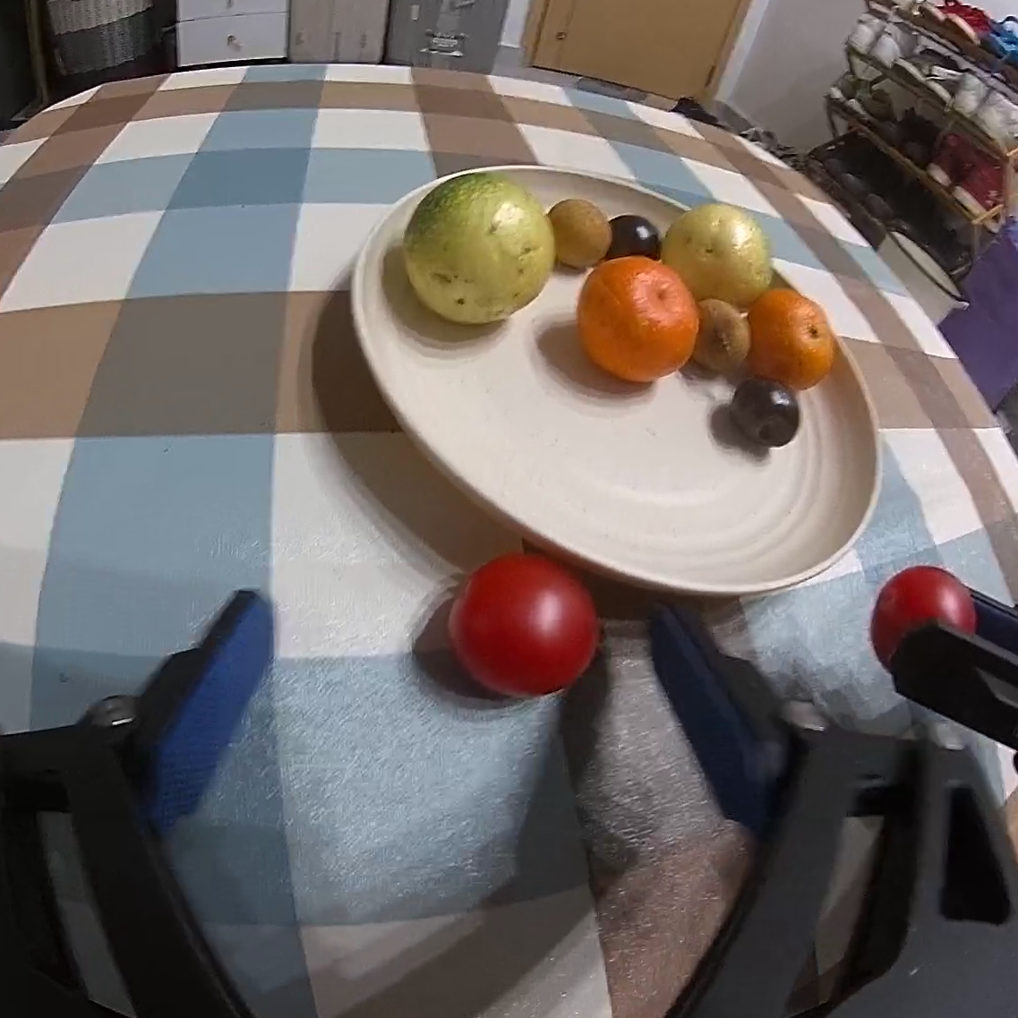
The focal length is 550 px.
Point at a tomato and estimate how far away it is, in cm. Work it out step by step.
Pixel: (522, 618)
Edges: (473, 676), (573, 576)
Size in the image = √((573 - 473)² + (676 - 576)²) = 141 px
Actual size ≈ 2.9 cm
Depth = focal length · actual size / size in the image = 550 · 2.9 / 141 = 11.3 cm
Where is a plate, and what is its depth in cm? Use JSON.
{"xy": [637, 481], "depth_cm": 16.1}
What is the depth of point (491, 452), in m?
0.155
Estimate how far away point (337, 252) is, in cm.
20.5
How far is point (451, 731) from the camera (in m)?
0.114
